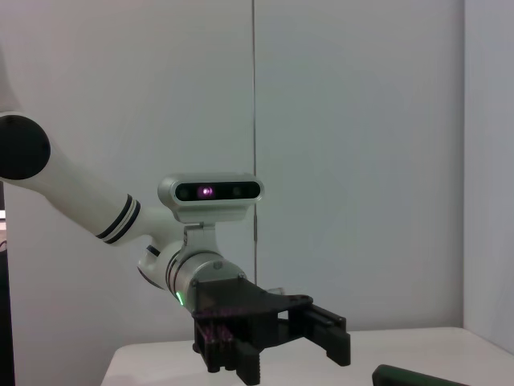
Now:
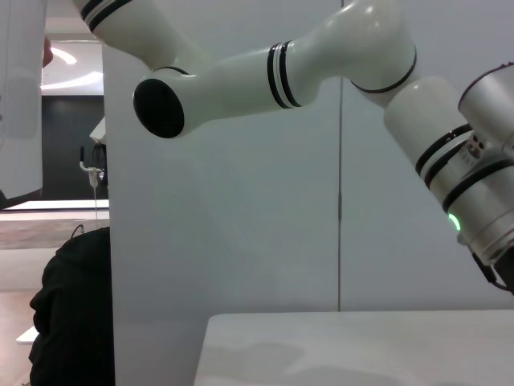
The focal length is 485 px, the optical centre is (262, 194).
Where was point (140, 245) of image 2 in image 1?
[40, 276]
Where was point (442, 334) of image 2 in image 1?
[353, 360]
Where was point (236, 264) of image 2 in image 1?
[147, 294]
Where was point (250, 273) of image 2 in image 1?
[162, 303]
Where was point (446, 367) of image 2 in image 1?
out of view
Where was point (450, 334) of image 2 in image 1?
[361, 360]
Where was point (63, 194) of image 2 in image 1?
out of view
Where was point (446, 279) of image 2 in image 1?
[362, 301]
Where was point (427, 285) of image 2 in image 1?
[343, 308]
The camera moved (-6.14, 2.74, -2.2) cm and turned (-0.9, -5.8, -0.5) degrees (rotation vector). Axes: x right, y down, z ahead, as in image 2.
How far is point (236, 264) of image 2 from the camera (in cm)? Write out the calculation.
In image 1: (147, 294)
Lens distortion: small
With the camera's turn undone = (147, 294) rotated by (0.9, 5.8, 0.5) degrees = (197, 284)
Disparity in x = 197 − 236 = -39 px
Pixels from centre = 197 − 262 = -65 px
Depth = (focal length × move right − pixels from centre × move ahead) / disparity = (485 × (-6.14) − (-65) × (-2.2)) / (-39) = (-2977.9 − 143) / (-39) = -3120.9 / (-39) = 80.0 cm
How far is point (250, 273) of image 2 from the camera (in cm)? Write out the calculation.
In image 1: (162, 303)
Lens distortion: small
With the camera's turn undone = (162, 303) rotated by (0.9, 5.8, 0.5) degrees = (212, 293)
Disparity in x = 212 − 250 = -38 px
Pixels from centre = 212 − 262 = -50 px
Depth = (focal length × move right − pixels from centre × move ahead) / disparity = (485 × (-6.14) − (-50) × (-2.2)) / (-38) = (-2977.9 − 110) / (-38) = -3087.9 / (-38) = 81.3 cm
